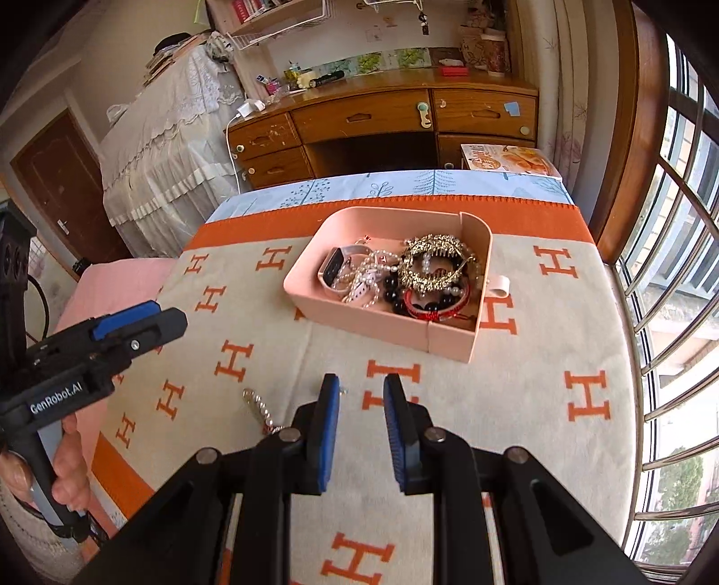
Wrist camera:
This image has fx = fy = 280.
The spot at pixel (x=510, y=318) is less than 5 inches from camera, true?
no
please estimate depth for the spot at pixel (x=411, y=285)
Measured from the camera, the spot at pixel (x=411, y=285) is 9.6 inches away.
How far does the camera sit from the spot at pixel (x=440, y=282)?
In camera coordinates, the spot at pixel (x=440, y=282) has a depth of 9.1 inches.
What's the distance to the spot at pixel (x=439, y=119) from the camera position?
The range from the camera to the spot at pixel (x=439, y=119) is 26.8 inches.
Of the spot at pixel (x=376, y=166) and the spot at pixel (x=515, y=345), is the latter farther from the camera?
no
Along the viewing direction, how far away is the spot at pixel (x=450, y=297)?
From the lens, the spot at pixel (x=450, y=297) is about 9.1 inches away.
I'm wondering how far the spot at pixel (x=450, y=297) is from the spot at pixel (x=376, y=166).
The distance separating the spot at pixel (x=376, y=166) and the spot at pixel (x=450, y=297) is roughly 44.6 inches.
